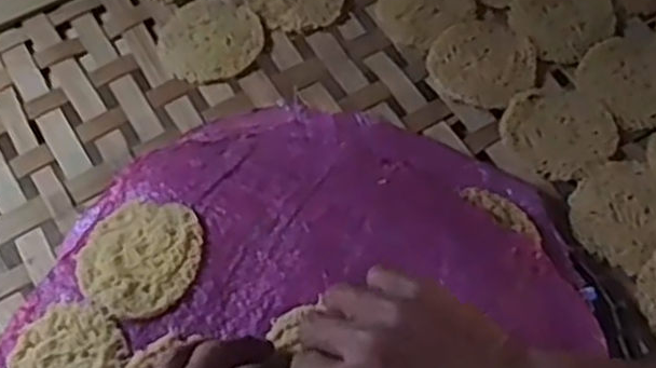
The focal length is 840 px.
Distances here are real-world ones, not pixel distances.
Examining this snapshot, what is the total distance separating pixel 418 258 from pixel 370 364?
0.423 ft

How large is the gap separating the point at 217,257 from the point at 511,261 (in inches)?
7.22

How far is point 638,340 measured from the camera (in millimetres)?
506

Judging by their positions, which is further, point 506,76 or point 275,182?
point 506,76

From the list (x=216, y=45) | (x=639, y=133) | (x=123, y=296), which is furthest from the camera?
(x=216, y=45)

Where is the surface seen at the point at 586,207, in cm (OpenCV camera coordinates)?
(17.5, 1.6, 55.7)

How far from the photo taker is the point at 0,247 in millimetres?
590

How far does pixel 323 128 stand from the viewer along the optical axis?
589mm

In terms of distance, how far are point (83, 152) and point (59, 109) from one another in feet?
0.15

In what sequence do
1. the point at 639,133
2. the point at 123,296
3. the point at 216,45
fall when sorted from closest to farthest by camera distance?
the point at 123,296, the point at 639,133, the point at 216,45

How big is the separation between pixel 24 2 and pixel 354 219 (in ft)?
1.16

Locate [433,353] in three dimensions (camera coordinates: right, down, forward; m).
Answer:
(0.051, 0.081, 0.398)

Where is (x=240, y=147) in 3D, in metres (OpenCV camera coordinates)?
(-0.060, -0.025, 0.579)

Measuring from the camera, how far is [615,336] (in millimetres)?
505

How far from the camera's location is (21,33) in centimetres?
68.1

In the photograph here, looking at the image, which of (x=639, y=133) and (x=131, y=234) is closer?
(x=131, y=234)

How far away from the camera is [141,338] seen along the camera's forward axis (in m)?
0.50

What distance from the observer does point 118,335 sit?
0.50 metres

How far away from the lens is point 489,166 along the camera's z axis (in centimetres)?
57.3

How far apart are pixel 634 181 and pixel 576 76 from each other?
0.10 meters

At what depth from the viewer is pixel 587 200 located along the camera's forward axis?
558mm

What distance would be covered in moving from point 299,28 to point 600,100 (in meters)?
0.24

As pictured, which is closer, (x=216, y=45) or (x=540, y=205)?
(x=540, y=205)
